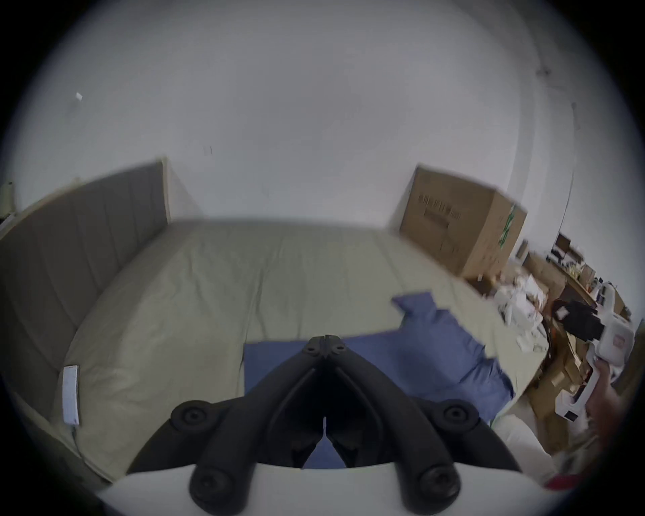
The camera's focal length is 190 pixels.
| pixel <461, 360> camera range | 39.2 cm |
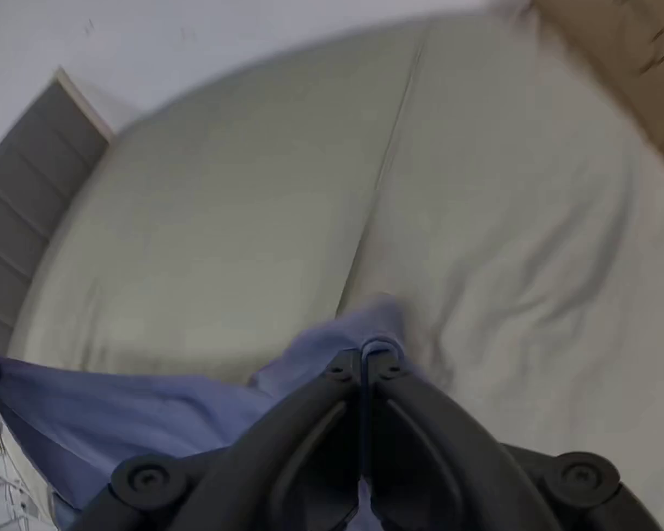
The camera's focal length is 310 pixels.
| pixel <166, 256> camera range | 44.8 cm |
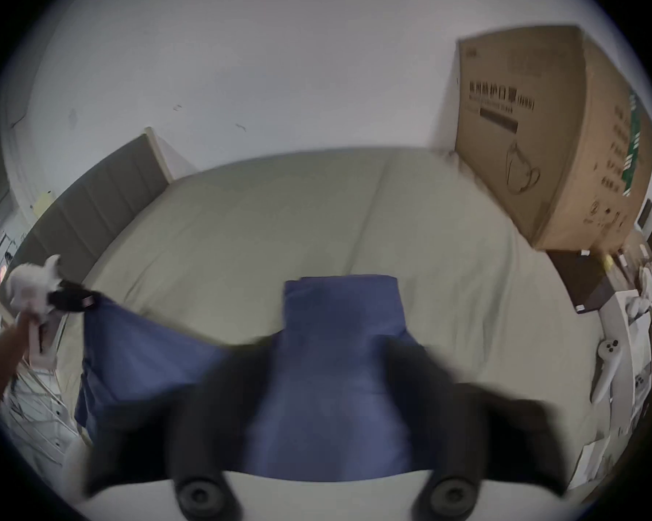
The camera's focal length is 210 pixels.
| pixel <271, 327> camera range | 27.5 cm |
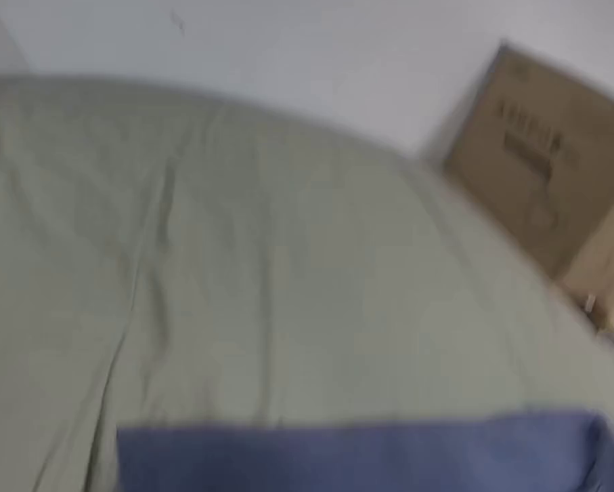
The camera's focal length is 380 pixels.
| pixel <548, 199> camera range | 92.8 cm |
